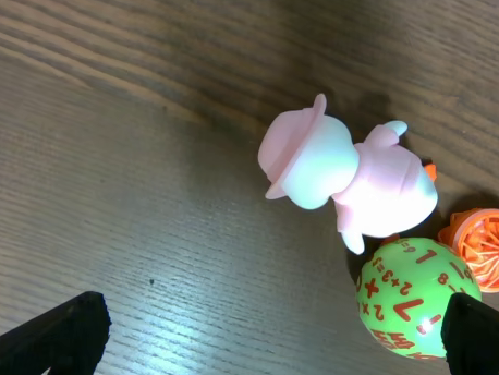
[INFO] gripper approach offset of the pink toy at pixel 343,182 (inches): 3.9
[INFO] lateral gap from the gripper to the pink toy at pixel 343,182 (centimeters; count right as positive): 4.0
